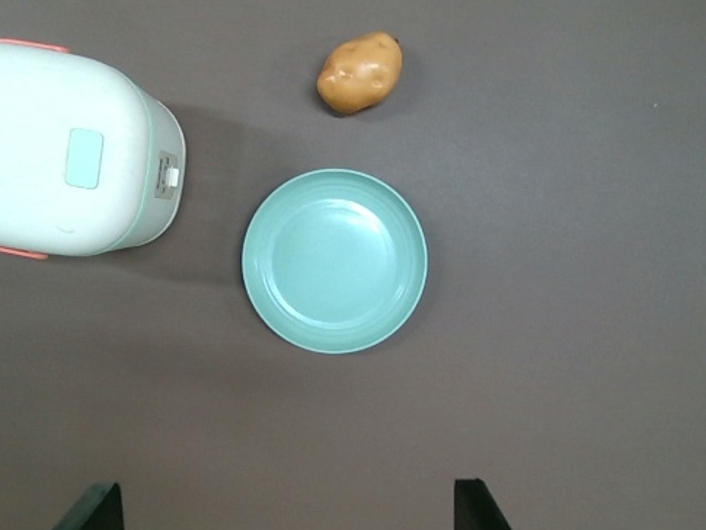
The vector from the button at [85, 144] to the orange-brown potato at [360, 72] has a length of 27 cm.
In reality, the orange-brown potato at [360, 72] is 9 cm wide.
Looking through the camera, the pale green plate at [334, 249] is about 62 cm away.
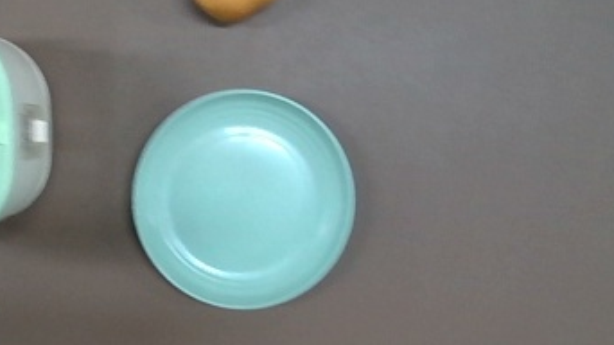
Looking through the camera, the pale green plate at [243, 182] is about 64 cm away.
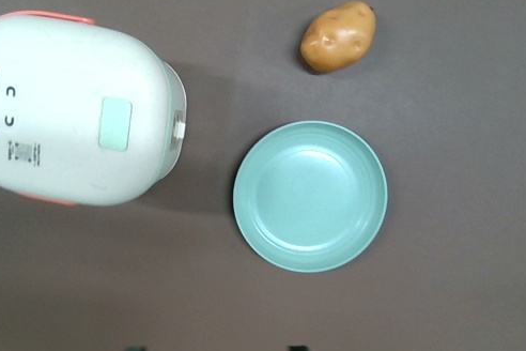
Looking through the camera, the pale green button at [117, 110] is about 36 cm away.
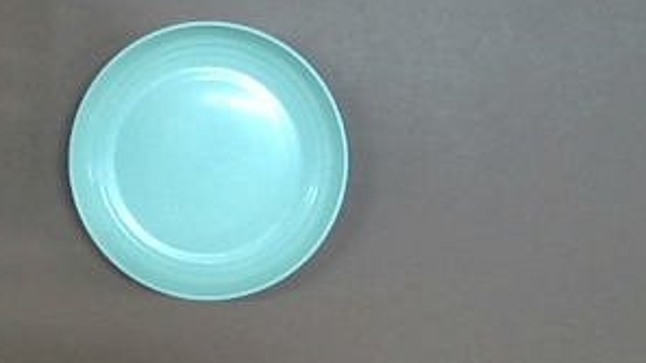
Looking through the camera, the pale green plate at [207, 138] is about 61 cm away.
